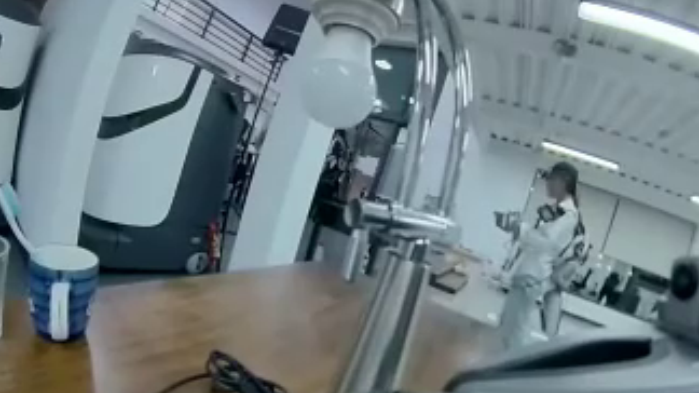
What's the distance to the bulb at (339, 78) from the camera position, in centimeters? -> 17.3 centimeters
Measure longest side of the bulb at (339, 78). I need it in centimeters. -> 5.9 centimeters
